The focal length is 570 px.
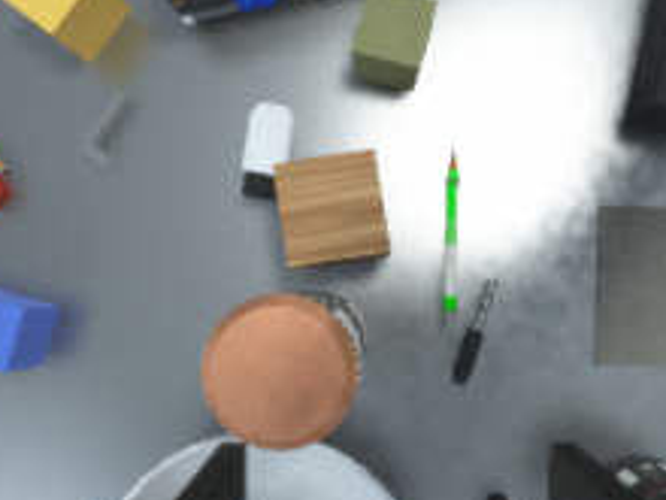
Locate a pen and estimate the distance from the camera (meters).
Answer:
(452, 243), 0.312 meters

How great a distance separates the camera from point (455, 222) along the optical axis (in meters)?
0.313

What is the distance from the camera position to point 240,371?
190 millimetres

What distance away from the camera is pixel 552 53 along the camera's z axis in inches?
12.67

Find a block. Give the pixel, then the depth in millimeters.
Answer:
(331, 210), 276 millimeters

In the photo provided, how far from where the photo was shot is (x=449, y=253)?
31.2 centimetres

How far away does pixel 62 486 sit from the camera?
1.078 feet

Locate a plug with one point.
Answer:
(473,337)

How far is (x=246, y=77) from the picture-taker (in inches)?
13.20

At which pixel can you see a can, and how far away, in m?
(286, 368), 0.189 m

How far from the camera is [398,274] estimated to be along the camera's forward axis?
0.321 m
